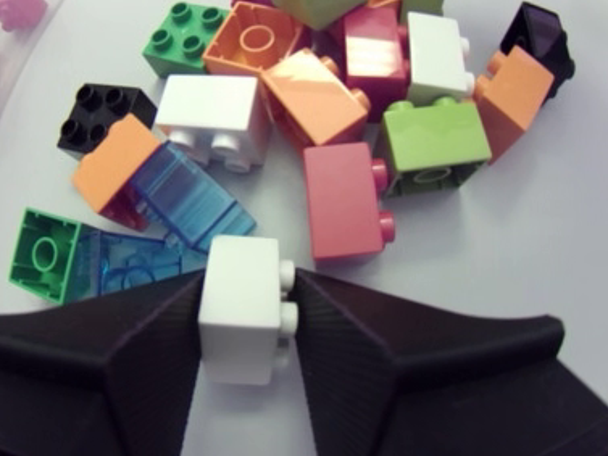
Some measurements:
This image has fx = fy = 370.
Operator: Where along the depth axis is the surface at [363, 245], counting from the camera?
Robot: approximately 96 millimetres
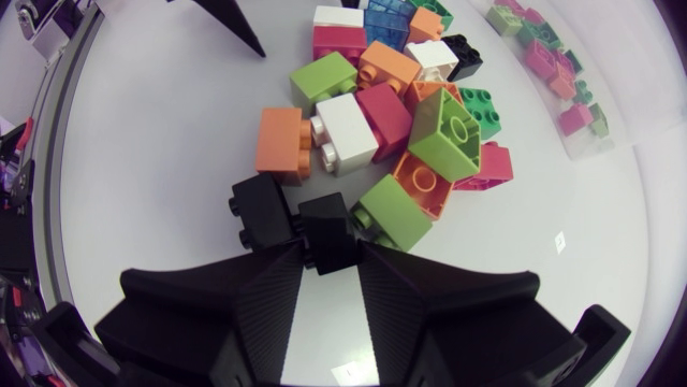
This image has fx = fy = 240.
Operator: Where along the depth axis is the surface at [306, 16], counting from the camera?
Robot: approximately 170 millimetres
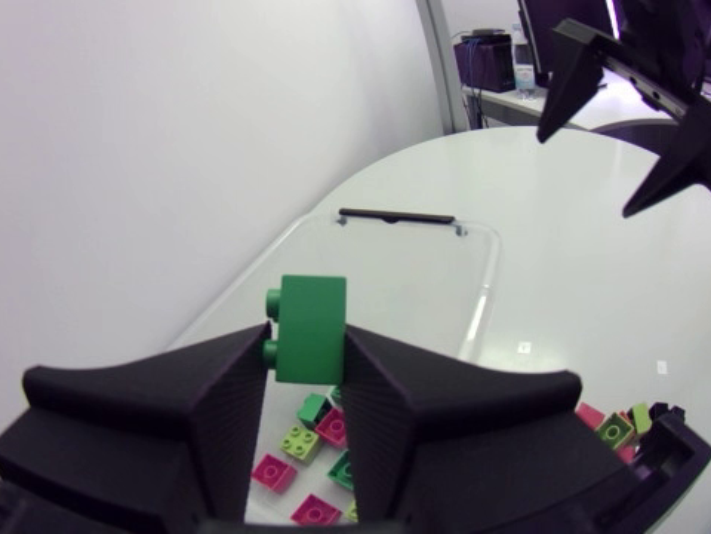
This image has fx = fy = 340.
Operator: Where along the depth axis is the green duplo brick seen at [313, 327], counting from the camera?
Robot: approximately 91 millimetres
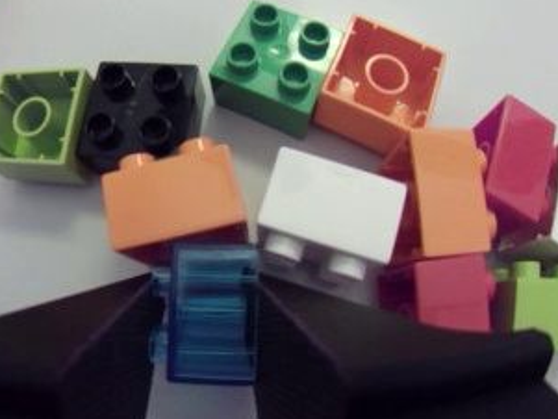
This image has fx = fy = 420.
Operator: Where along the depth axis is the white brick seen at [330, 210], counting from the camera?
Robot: approximately 94 millimetres
